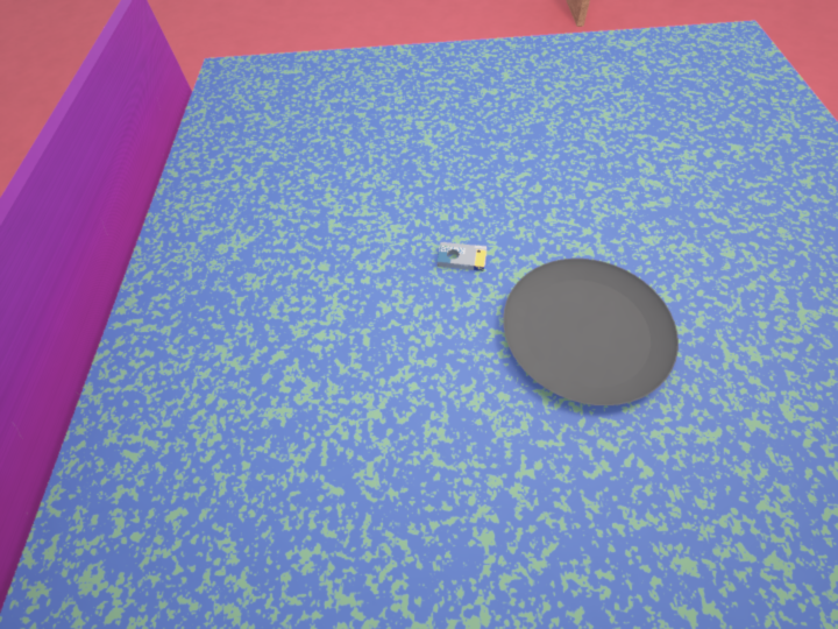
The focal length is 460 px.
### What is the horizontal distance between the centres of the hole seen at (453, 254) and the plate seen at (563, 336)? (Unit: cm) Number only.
18.8

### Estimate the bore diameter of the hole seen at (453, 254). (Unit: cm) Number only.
1.7

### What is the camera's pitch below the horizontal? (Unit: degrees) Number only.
58

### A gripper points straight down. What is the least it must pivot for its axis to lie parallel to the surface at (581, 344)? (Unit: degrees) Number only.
90

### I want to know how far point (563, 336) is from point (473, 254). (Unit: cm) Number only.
15.4

